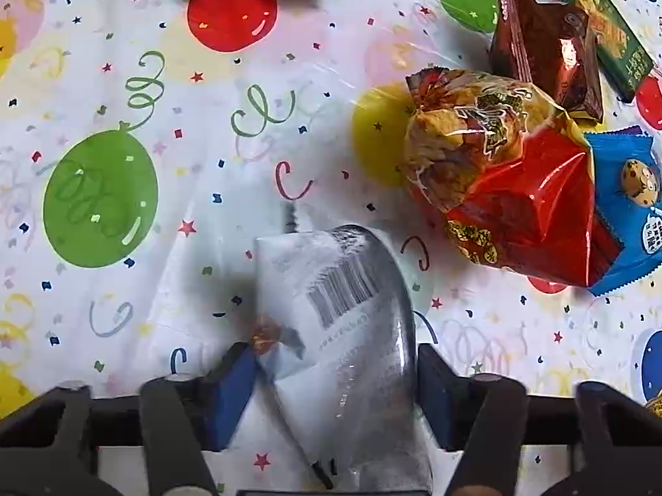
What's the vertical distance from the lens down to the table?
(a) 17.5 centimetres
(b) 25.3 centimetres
a
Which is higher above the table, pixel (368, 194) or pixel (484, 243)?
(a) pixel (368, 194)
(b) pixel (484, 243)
b
